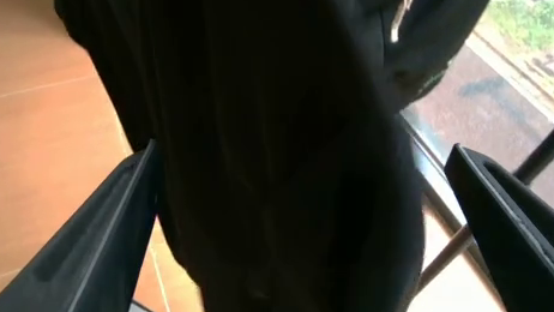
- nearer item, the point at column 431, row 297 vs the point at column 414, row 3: The point at column 414, row 3.
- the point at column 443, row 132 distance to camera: 1326 millimeters.
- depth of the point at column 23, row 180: 1276 millimeters.
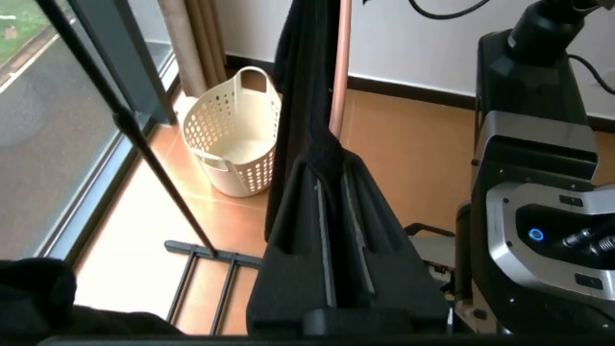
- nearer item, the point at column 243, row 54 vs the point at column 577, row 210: The point at column 577, row 210.
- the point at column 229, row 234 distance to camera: 1267 millimeters.
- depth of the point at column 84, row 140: 1189 millimeters.
